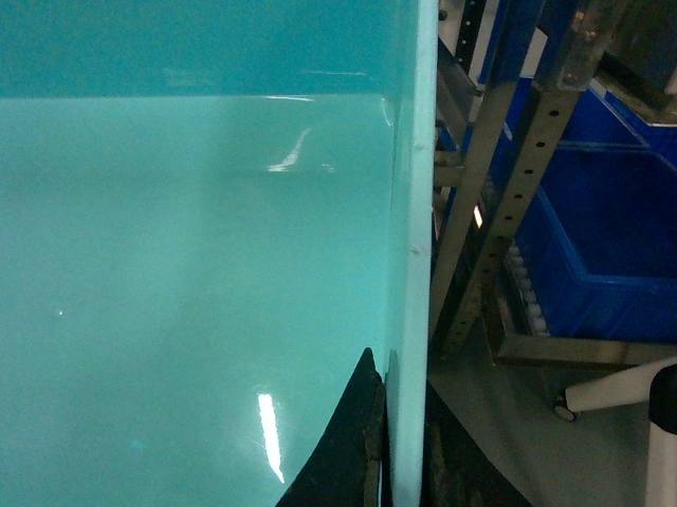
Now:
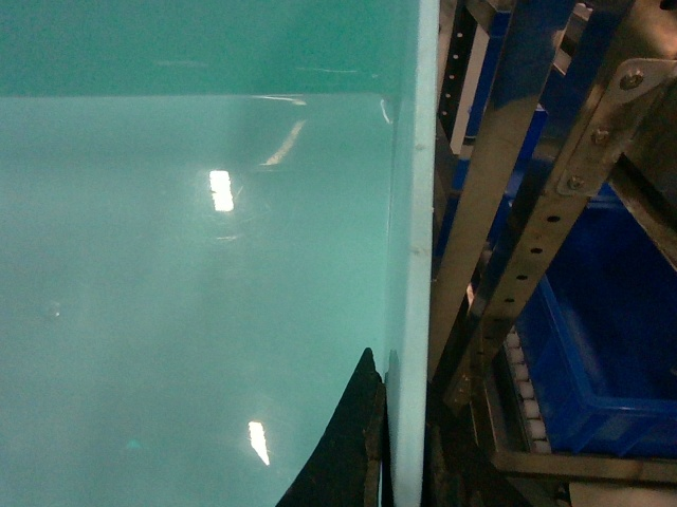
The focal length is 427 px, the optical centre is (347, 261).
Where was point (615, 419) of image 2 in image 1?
[602, 294]
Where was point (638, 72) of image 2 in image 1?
out of view
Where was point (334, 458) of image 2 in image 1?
on the gripper
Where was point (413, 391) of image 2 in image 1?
on the gripper
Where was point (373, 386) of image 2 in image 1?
on the gripper
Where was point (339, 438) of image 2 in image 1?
on the gripper
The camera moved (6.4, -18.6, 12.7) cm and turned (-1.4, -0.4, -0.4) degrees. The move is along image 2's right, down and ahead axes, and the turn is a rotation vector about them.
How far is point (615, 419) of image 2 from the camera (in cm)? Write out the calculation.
Match in image 1: (602, 294)
Lens distortion: small
Corrected for the turn = (602, 294) rotated by (1.4, 0.4, 0.4) degrees = (605, 285)
Disparity in y = 285 − 419 = -134 px
Pixels from centre = 285 − 261 = 24 px
Depth = (focal length × move down − pixels from centre × move ahead) / disparity = (427 × (-18.6) − 24 × 12.7) / (-134) = (-7942.2 − 304.8) / (-134) = -8247 / (-134) = 61.5 cm
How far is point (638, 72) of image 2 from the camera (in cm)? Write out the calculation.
Match in image 1: out of view, so can't triangulate
Depth ≈ 29.5 cm
